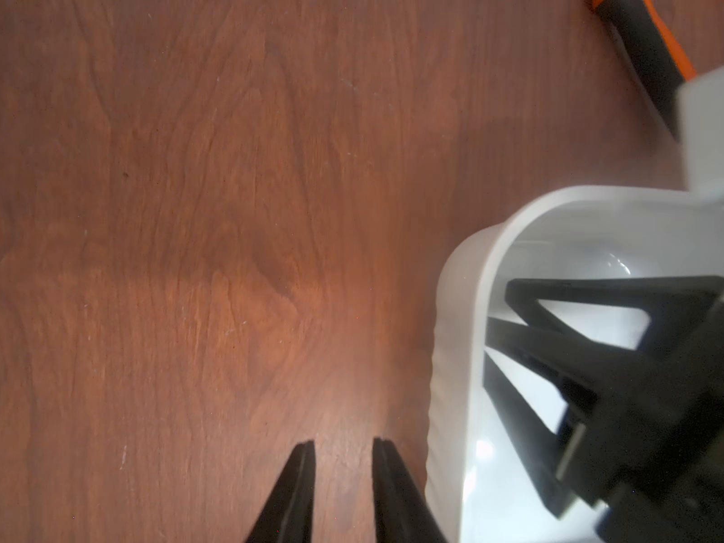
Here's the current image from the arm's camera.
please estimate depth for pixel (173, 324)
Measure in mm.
162
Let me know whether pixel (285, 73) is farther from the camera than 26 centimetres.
No.
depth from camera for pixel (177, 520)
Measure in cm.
16.8
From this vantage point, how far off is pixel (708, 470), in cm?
8.1
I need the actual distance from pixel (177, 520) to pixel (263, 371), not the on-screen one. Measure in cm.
9.4
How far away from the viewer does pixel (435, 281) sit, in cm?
18.8
